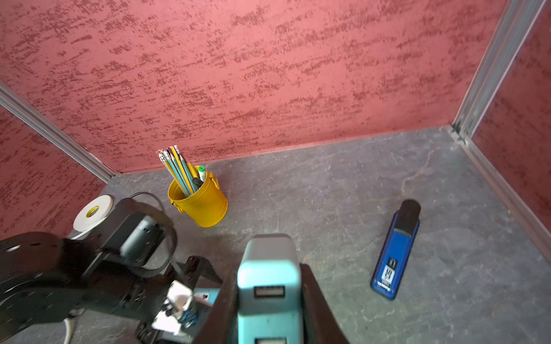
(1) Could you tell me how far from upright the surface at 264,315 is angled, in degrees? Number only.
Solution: 52
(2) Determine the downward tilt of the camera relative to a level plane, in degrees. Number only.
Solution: 46
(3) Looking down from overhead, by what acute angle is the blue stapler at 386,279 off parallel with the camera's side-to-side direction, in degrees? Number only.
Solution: 54
